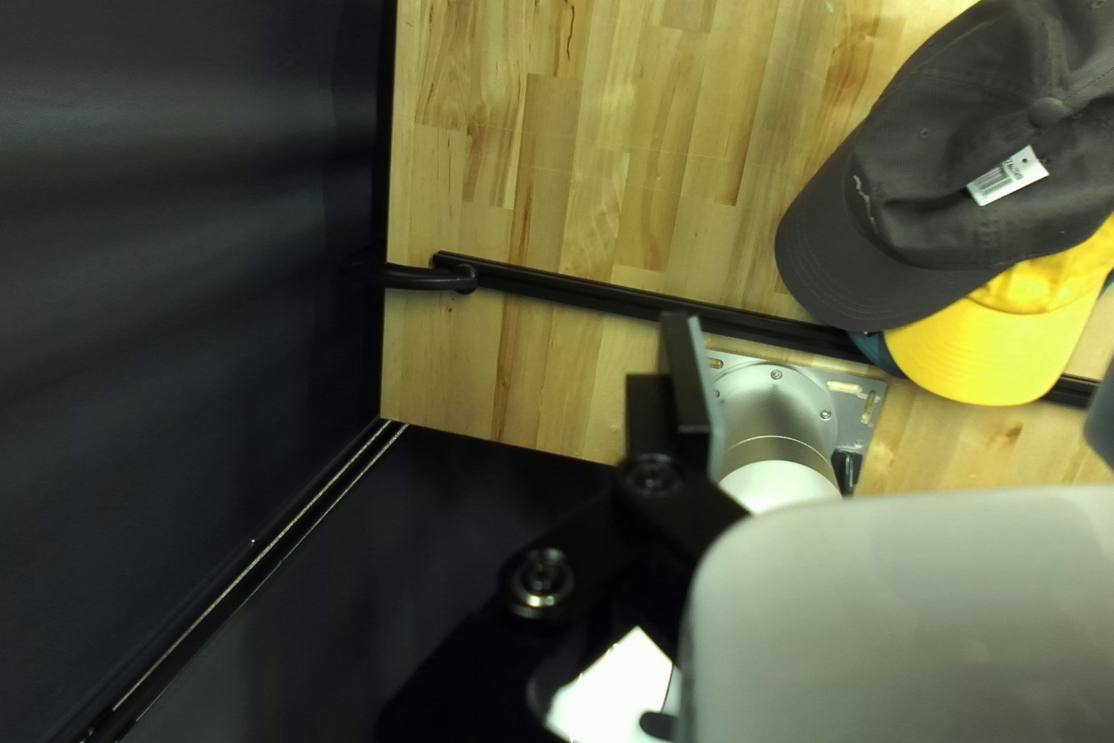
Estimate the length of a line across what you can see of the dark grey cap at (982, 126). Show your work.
Actual span ~ 15.5 cm
Opposite edges: (915, 52), (1086, 239)
Apparent span = sqrt((1086 - 915)**2 + (239 - 52)**2) = 253 px
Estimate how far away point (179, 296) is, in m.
0.55
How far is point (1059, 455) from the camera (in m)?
0.62
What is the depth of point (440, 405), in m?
0.70
